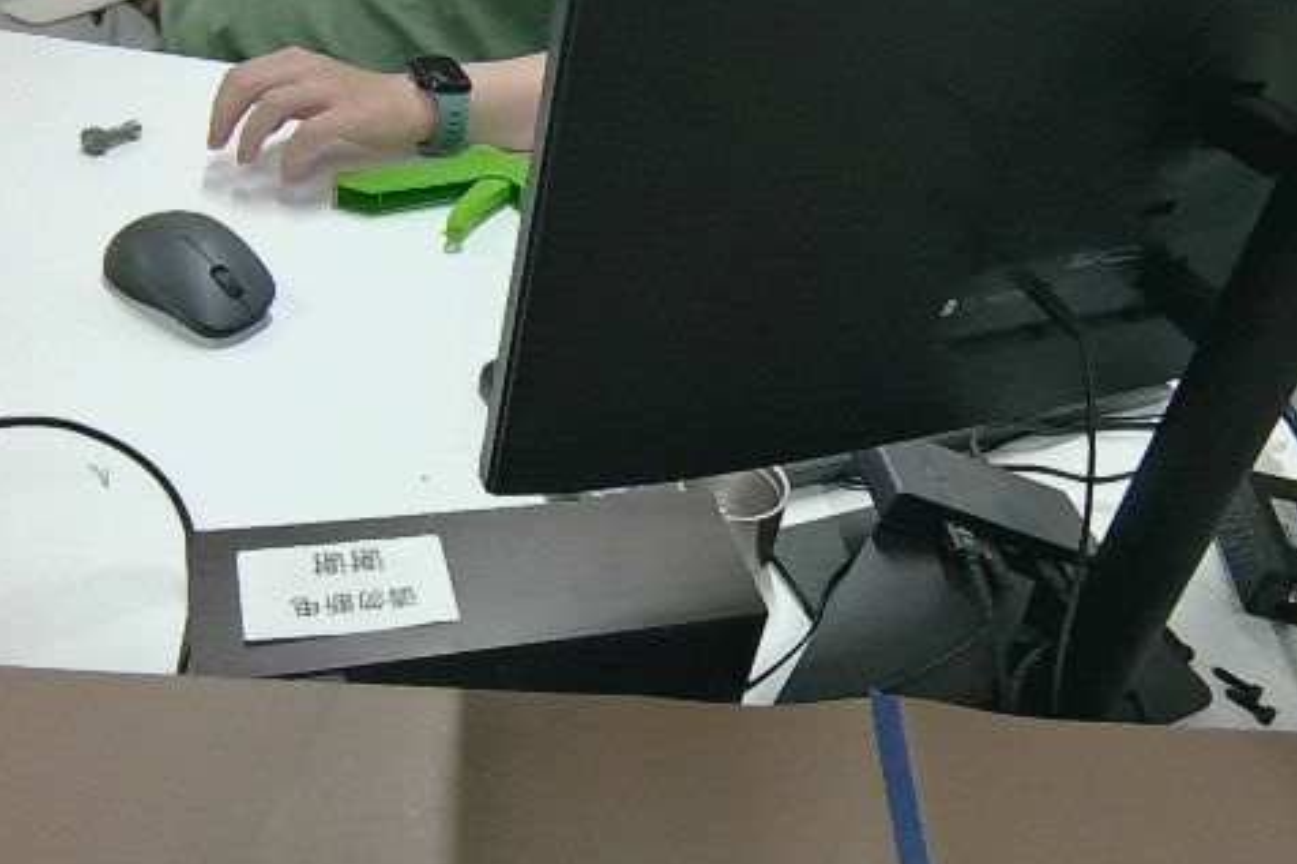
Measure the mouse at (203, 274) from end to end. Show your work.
True size ≈ 9.8 cm
Edge pixels: (119, 229), (268, 310)
Apparent size = √((268 − 119)² + (310 − 229)²) = 170 px
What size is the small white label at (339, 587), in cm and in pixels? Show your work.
True size ≈ 7.9 cm
Edge pixels: (240, 598), (448, 577)
Apparent size = √((448 − 240)² + (598 − 577)²) = 209 px
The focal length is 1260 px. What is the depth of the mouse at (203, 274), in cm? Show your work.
Distance from the camera = focal length × true size / apparent size = 1260 × 9.8 / 170 = 72.6 cm
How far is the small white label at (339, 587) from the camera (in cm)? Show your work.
Distance from the camera = focal length × true size / apparent size = 1260 × 7.9 / 209 = 47.6 cm
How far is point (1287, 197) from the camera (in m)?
0.44
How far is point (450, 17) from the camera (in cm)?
115.4
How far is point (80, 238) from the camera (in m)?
0.76
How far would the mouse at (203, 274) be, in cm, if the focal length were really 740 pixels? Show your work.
Distance from the camera = focal length × true size / apparent size = 740 × 9.8 / 170 = 42.7 cm
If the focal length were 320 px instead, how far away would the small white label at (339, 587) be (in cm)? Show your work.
Distance from the camera = focal length × true size / apparent size = 320 × 7.9 / 209 = 12.1 cm
